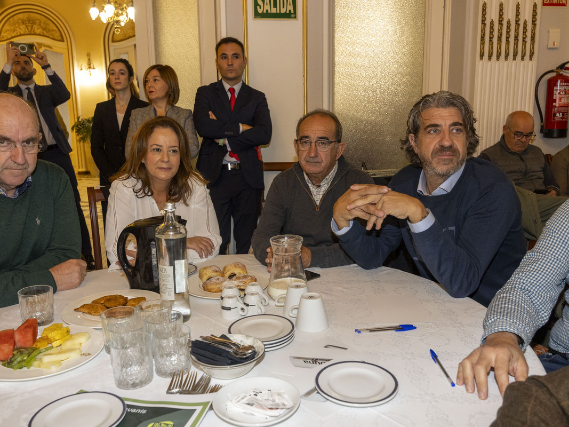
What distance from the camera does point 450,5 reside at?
4.56 metres

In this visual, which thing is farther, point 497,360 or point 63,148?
point 63,148

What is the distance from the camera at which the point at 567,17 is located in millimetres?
4700

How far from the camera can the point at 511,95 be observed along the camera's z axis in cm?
473

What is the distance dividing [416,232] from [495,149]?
3413 millimetres

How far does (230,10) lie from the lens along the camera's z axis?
4.13 meters

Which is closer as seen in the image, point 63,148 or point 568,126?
point 63,148

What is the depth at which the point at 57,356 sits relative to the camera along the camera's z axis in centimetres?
104

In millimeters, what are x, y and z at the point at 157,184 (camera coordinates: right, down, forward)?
(-642, -144, 2273)

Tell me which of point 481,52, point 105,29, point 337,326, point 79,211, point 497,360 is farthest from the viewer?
point 105,29

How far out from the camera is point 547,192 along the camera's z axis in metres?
4.20

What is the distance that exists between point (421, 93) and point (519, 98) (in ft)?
3.37

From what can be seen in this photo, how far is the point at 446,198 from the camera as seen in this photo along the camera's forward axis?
1.79 meters

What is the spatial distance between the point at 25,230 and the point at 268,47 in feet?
10.2

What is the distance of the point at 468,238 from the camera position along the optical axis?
164 centimetres

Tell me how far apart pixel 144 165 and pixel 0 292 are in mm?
1036

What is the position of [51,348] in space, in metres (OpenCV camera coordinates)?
(-0.56, 0.33, 1.09)

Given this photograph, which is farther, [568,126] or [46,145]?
[568,126]

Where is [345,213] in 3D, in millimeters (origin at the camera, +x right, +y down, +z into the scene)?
(229, -1, 1690)

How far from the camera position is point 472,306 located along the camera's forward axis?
140 cm

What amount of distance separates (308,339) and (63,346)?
603 millimetres

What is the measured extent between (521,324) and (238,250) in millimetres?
2931

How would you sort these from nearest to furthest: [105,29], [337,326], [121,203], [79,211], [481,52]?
[337,326] → [121,203] → [79,211] → [481,52] → [105,29]
